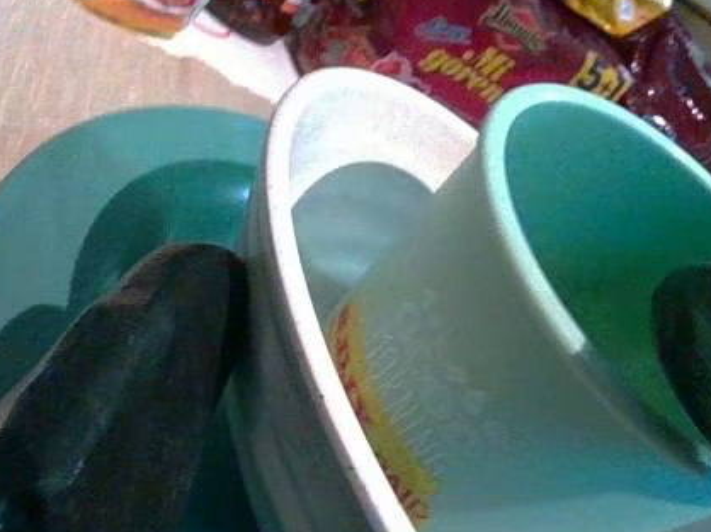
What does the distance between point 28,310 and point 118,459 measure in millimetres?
76

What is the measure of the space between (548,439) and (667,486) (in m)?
0.017

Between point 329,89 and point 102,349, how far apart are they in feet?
0.244

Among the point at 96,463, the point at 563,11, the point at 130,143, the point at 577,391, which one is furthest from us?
the point at 563,11

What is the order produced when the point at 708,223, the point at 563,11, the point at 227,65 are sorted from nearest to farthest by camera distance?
the point at 708,223 < the point at 227,65 < the point at 563,11

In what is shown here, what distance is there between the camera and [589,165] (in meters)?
0.134

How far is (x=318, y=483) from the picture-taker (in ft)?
0.259

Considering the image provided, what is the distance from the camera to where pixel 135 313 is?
7.5cm

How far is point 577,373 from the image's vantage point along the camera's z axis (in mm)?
84

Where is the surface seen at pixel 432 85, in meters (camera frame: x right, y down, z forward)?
(0.044, -0.102, 0.385)

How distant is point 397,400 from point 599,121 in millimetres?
65

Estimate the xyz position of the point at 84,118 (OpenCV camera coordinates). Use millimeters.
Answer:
(-90, -50, 234)

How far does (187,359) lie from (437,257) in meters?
0.038

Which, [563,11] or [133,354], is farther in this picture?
[563,11]

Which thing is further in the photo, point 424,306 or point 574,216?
point 574,216

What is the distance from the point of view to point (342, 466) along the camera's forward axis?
0.240 ft

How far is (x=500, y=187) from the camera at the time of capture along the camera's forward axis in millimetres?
93

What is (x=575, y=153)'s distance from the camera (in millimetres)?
132

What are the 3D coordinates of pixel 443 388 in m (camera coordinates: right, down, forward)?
(0.013, 0.017, 0.099)

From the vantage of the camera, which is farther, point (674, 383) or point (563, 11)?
point (563, 11)

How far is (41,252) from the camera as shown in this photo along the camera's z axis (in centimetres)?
14.2

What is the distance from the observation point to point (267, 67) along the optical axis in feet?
1.263

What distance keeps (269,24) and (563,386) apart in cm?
34.7
